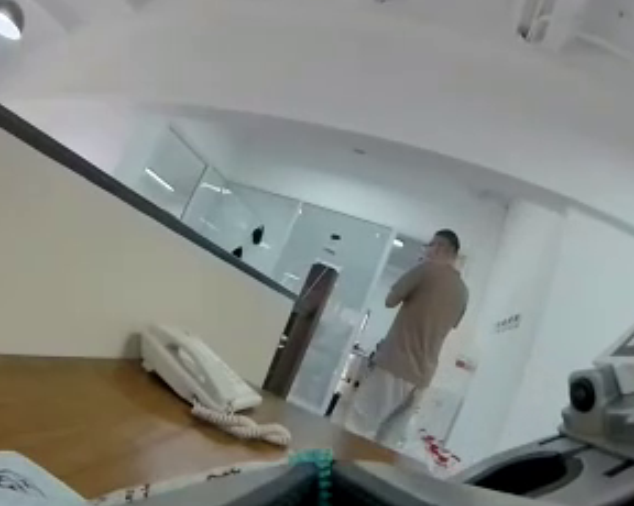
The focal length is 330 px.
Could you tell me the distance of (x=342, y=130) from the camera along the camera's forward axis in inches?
88.72

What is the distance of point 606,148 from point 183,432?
272.1 centimetres

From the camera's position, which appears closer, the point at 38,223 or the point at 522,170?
the point at 38,223

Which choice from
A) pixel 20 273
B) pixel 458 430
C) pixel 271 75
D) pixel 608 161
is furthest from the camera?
pixel 271 75

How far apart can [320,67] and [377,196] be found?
1889mm

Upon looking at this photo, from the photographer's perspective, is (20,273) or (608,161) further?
(608,161)

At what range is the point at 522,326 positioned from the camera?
1869mm

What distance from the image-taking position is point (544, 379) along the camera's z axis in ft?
4.89

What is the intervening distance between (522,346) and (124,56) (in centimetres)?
455.6

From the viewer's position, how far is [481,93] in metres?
2.10

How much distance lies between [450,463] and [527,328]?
0.94 meters

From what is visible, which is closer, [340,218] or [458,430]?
[458,430]

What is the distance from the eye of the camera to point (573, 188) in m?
1.76

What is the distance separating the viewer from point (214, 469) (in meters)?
0.31

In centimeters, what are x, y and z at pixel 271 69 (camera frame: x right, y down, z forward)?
(-36.4, -150.1, 257.0)

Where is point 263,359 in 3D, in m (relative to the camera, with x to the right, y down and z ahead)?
(-0.203, 0.395, 1.179)

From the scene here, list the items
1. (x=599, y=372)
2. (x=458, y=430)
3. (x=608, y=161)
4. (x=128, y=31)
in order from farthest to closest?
(x=128, y=31) > (x=458, y=430) > (x=608, y=161) > (x=599, y=372)

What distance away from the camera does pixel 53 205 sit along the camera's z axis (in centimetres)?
36.0

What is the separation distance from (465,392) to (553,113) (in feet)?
7.40

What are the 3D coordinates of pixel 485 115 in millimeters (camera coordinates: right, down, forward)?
(1107, -944, 2033)

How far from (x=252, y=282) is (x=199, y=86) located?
2487mm

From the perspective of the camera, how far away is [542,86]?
6.648 feet

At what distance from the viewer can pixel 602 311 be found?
1531 millimetres
